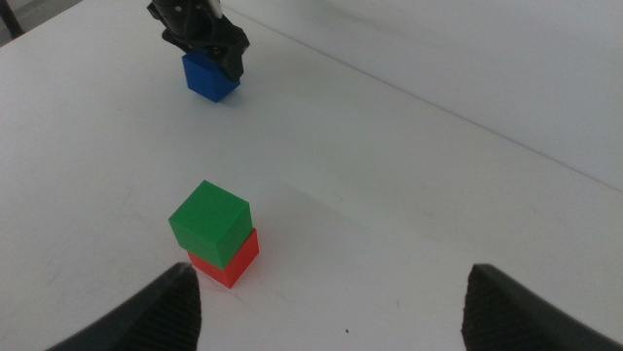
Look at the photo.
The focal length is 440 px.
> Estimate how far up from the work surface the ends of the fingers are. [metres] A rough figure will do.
0.32
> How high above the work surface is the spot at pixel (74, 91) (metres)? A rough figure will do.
0.00
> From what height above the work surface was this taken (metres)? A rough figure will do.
0.44
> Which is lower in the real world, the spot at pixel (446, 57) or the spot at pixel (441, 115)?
spot at pixel (441, 115)
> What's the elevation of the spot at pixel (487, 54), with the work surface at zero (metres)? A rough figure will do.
0.11
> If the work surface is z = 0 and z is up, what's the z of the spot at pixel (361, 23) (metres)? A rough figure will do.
0.08
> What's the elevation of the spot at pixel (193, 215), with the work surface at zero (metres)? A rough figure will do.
0.10
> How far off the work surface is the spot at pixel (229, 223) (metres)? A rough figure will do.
0.10
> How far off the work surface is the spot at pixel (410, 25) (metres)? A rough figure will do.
0.10
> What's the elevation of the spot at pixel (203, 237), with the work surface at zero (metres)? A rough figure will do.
0.10
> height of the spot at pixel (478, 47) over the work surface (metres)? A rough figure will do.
0.11
